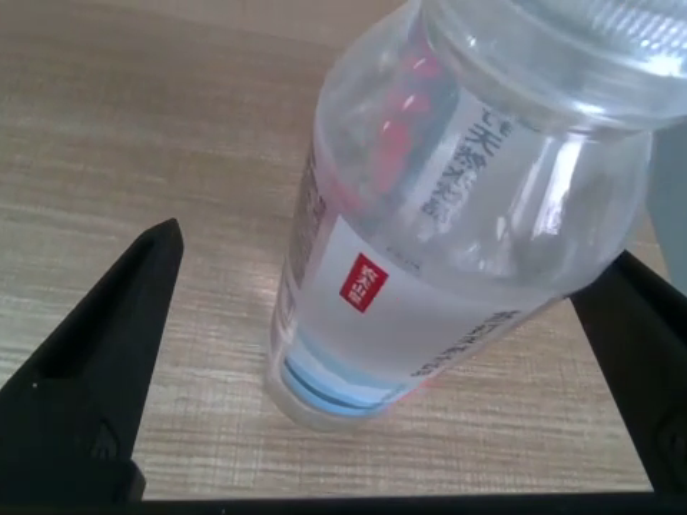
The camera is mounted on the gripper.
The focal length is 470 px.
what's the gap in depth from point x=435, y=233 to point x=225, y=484 11.6 centimeters.
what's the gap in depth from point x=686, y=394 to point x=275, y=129 19.8 centimeters.
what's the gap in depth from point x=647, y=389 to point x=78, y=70 17.7 centimeters.
